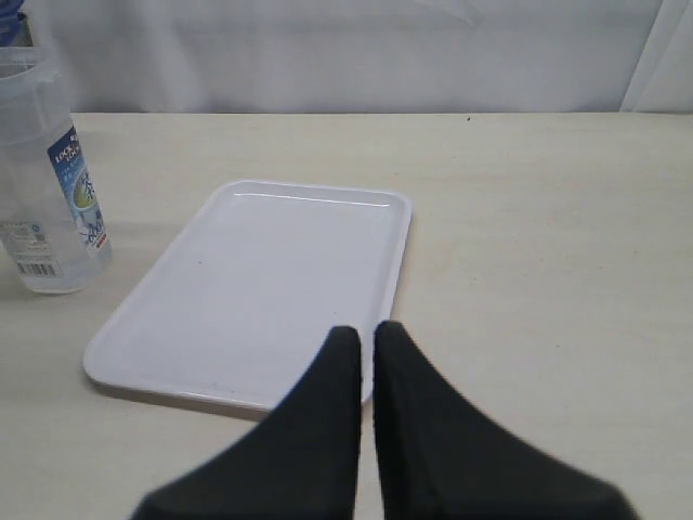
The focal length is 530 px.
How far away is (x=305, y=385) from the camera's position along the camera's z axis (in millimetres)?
87

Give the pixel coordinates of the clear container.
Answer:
(43, 183)

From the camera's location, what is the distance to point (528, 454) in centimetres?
6.5

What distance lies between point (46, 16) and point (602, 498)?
81.0 cm

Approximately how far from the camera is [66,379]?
35.4 centimetres

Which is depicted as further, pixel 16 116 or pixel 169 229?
pixel 169 229

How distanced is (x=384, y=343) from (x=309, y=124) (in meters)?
0.62

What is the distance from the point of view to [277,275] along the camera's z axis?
434 millimetres

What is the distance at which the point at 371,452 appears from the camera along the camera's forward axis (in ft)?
1.02

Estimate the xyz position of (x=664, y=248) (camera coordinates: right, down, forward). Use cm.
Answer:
(26.8, 0.9, 45.3)

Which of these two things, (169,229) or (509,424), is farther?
(169,229)

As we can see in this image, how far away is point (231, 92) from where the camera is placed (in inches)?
28.44

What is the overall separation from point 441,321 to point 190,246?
228mm

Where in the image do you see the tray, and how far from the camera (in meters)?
[271,282], 0.428 meters

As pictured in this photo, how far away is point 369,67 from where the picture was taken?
2.247 ft

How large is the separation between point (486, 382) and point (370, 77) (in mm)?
467

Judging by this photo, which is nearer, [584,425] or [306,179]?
[584,425]

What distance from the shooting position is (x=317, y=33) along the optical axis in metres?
0.66

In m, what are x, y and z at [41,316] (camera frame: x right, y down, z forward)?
(-0.227, 0.059, 0.404)
